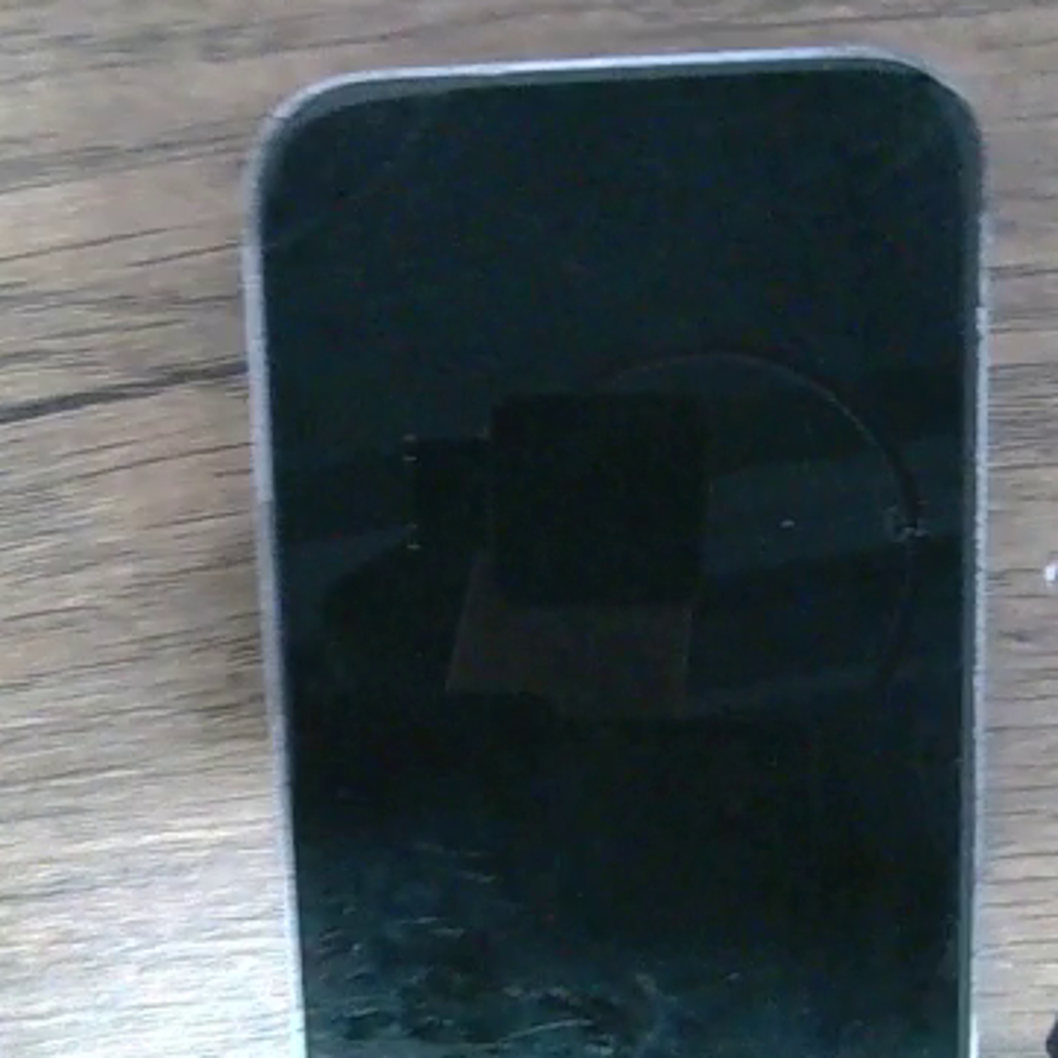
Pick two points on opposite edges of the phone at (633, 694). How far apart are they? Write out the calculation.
Actual size ≈ 7.1 cm
Edges: (271, 694), (971, 694)
Size in pixels = 971 - 271 = 700 px
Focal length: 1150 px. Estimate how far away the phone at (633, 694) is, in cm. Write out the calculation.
Distance from the camera = focal length * actual size / size in pixels = 1150 * 7.1 / 700 = 11.7 cm
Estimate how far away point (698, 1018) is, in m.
0.12
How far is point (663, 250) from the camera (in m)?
0.11
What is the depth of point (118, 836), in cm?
12.8
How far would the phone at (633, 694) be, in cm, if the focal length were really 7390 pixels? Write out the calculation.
Distance from the camera = focal length * actual size / size in pixels = 7390 * 7.1 / 700 = 75.0 cm
